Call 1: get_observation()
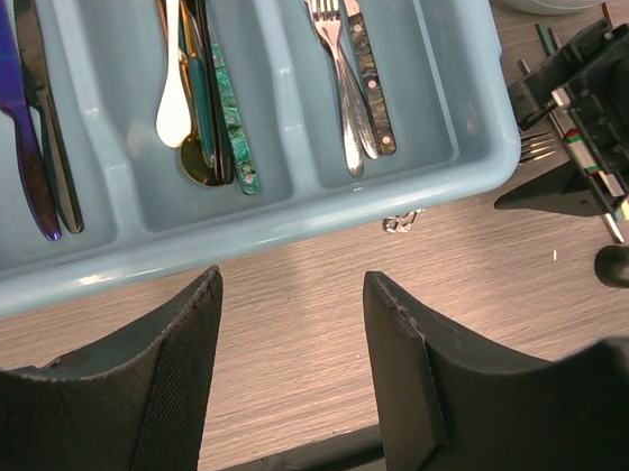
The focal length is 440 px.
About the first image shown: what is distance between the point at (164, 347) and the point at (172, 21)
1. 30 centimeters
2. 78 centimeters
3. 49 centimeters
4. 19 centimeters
1. 30 centimeters
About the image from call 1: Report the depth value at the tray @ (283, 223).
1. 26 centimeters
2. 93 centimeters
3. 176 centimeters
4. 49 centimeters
1. 26 centimeters
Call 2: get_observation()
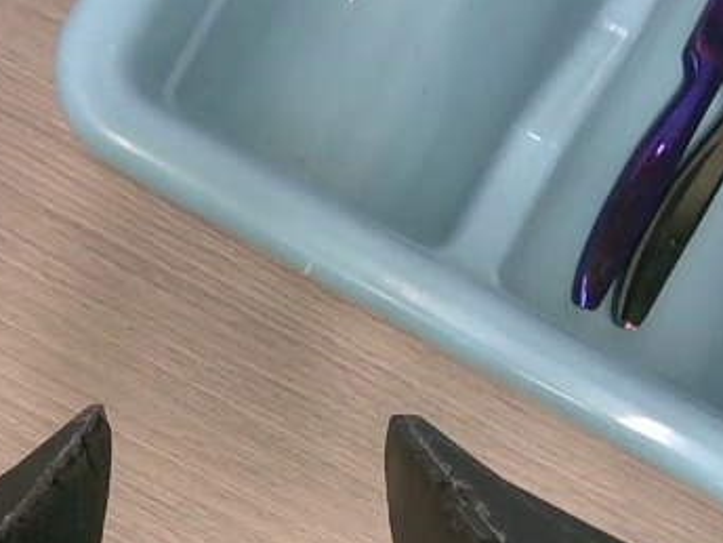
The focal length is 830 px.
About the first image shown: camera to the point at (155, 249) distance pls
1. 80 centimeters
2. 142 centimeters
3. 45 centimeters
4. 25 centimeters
4. 25 centimeters
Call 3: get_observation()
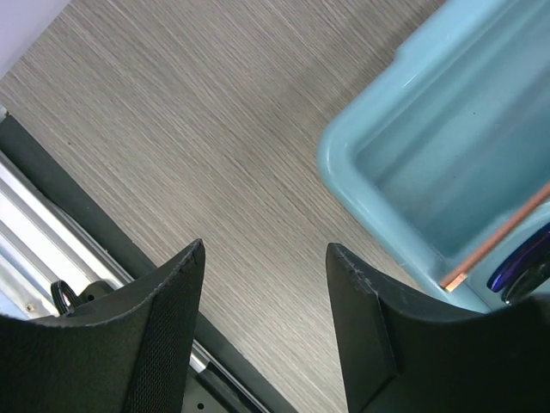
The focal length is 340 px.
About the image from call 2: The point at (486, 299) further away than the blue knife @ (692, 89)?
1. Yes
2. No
2. No
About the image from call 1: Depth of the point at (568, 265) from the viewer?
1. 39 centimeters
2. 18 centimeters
1. 39 centimeters
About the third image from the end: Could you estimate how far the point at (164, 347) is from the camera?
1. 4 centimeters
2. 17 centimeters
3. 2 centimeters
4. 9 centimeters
4. 9 centimeters
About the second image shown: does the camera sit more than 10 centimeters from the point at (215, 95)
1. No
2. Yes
2. Yes
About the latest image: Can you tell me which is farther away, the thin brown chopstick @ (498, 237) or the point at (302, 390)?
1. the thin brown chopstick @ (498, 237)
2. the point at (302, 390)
2. the point at (302, 390)
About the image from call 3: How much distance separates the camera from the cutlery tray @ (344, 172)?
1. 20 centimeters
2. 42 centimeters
1. 20 centimeters
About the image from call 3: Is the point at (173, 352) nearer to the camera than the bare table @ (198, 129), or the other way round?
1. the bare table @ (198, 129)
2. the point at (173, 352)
2. the point at (173, 352)
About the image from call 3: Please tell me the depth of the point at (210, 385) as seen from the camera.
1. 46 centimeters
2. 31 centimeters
2. 31 centimeters
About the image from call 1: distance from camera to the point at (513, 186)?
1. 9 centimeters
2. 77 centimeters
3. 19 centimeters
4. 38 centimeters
4. 38 centimeters
